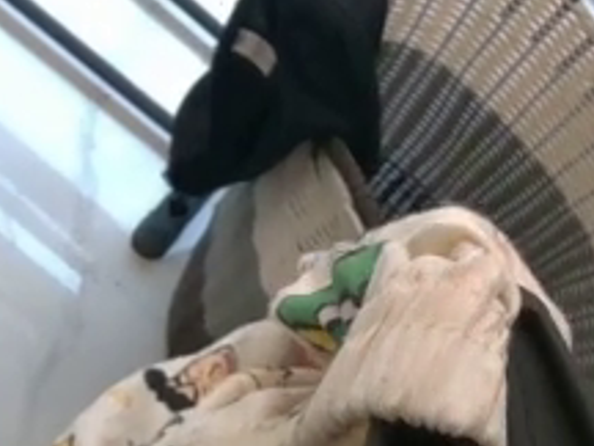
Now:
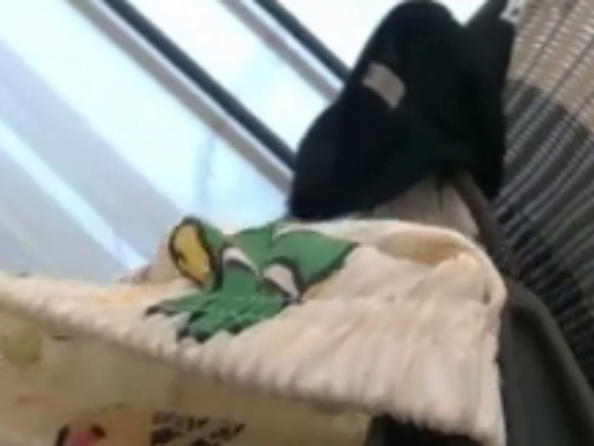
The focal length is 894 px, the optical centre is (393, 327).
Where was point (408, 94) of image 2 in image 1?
[279, 61]
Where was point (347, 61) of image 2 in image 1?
[222, 28]
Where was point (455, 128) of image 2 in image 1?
[335, 93]
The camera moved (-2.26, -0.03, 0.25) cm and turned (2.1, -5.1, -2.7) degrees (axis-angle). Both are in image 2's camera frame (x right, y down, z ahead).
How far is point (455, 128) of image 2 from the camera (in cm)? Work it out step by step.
Match in image 1: (335, 93)
Lens distortion: small
Without the rotation = (335, 93) rotated by (-2.1, 5.1, 2.7) degrees = (425, 127)
Disparity in x = 425 − 455 = -30 px
Pixels from centre = 425 − 393 = 32 px
Depth = (focal length × move right − pixels from centre × move ahead) ÷ disparity = (894 × (-2.26) − 32 × 0.25) ÷ (-30) = (-2020.44 − 8) ÷ (-30) = -2028.44 ÷ (-30) = 67.6 cm
